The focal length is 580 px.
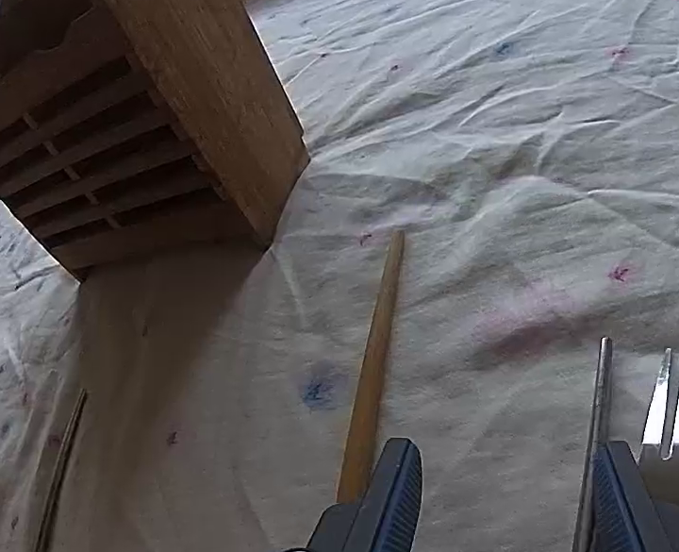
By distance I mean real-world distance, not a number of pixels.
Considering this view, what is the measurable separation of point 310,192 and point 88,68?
108 millimetres

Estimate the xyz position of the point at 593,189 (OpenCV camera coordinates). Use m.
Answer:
(0.081, -0.029, 0.175)

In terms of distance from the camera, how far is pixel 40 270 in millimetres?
341

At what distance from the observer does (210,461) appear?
0.580 ft

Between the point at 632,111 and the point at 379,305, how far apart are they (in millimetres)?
118

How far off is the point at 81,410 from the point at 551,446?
0.629 ft

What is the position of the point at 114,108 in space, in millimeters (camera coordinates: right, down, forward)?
(-86, -60, 198)

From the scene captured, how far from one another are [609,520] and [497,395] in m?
0.066

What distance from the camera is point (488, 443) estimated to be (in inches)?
5.40

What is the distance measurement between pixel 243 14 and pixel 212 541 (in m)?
0.195

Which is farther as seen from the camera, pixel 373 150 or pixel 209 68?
pixel 373 150

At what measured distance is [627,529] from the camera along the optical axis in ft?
0.234

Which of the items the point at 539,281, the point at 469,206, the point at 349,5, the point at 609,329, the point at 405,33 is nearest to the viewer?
the point at 609,329

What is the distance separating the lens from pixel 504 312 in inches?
6.30

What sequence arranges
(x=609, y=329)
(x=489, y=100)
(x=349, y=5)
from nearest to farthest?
(x=609, y=329), (x=489, y=100), (x=349, y=5)

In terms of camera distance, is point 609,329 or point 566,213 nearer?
point 609,329

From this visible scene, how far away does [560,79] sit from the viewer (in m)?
0.223

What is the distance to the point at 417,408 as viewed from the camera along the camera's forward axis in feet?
0.505

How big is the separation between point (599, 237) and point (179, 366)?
15.4 cm

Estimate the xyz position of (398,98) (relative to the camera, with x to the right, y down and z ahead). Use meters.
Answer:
(0.025, -0.084, 0.266)

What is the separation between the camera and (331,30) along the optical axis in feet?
1.201

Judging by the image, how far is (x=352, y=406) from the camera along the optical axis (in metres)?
0.165

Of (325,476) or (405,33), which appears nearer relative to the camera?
(325,476)
